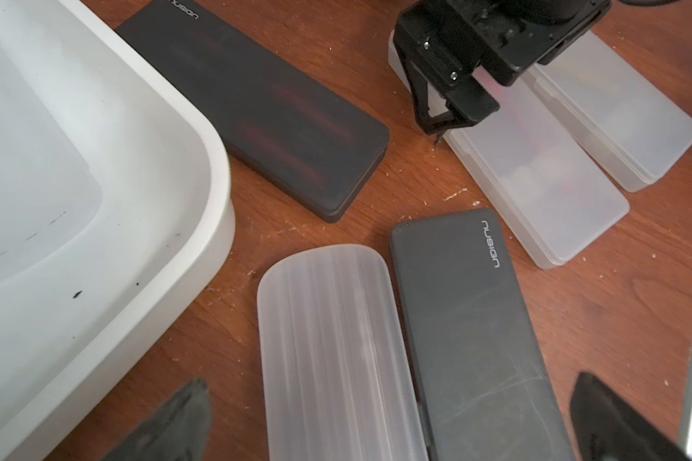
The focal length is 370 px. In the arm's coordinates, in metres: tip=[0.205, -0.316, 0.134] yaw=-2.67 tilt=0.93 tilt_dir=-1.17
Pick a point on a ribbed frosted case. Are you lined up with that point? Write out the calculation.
Ribbed frosted case: at (332, 369)
Going straight down, the gripper lands at: (375, 380)
Error right in the picture ≈ -0.023 m
Error up in the picture ≈ 0.005 m
Picture right, in the arm's axes = (cos(yaw), sin(yaw)) = (cos(-2.67), sin(-2.67)) = (-0.891, -0.454)
Picture up, in the arm's axes = (-sin(yaw), cos(yaw)) = (0.454, -0.891)
Move = error right × picture right + error up × picture up = -0.023 × (-0.891, -0.454) + 0.005 × (0.454, -0.891) = (0.023, 0.006) m
Goal = tip + move = (0.205, -0.316) + (0.023, 0.006) = (0.228, -0.310) m
Length of the move = √(0.023² + 0.006²) = 0.024 m
Lined up (within 0.02 m)? 0.024 ≥ 0.02, so no
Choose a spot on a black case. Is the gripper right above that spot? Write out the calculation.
Black case: at (479, 352)
Going straight down, the gripper lands at: (375, 380)
Error right in the picture ≈ 0.055 m
Error up in the picture ≈ 0.013 m
Picture right, in the arm's axes = (cos(yaw), sin(yaw)) = (cos(-2.67), sin(-2.67)) = (-0.891, -0.454)
Picture up, in the arm's axes = (-sin(yaw), cos(yaw)) = (0.454, -0.891)
Move = error right × picture right + error up × picture up = 0.055 × (-0.891, -0.454) + 0.013 × (0.454, -0.891) = (-0.043, -0.037) m
Goal = tip + move = (0.205, -0.316) + (-0.043, -0.037) = (0.162, -0.353) m
Length of the move = √((-0.043)² + (-0.037)²) = 0.057 m
Lined up (within 0.02 m)? 0.057 ≥ 0.02, so no
